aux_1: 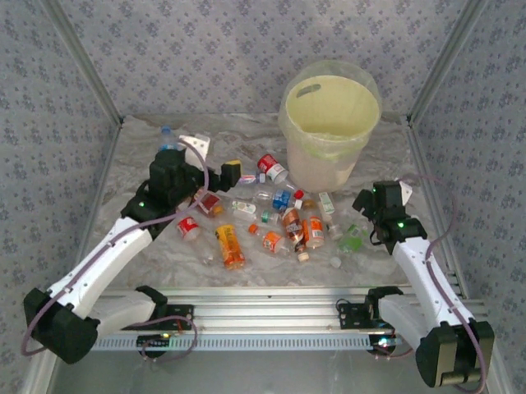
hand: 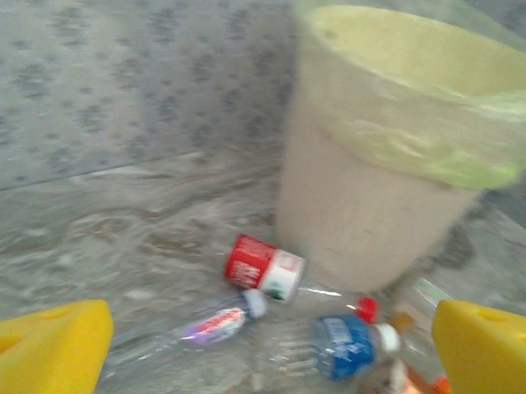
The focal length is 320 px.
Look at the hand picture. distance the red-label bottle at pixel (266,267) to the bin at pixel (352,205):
13.0 centimetres
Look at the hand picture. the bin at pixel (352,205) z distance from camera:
33.2 centimetres
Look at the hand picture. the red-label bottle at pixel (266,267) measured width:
5.6 centimetres
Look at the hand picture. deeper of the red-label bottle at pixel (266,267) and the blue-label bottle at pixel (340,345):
The red-label bottle
